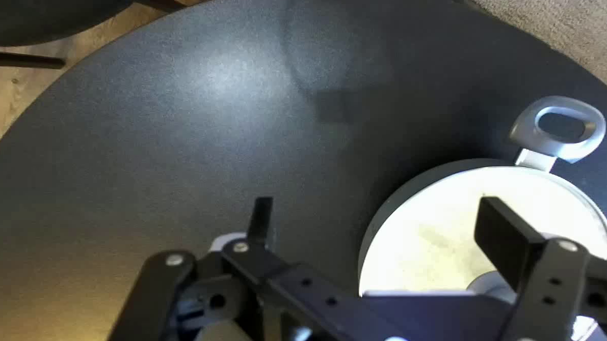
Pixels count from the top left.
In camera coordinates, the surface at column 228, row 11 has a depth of 40.6 centimeters.
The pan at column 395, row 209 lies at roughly 38.7 centimeters from the camera.
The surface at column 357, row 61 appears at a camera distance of 41.4 centimeters.
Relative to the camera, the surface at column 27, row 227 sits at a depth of 47.9 centimeters.
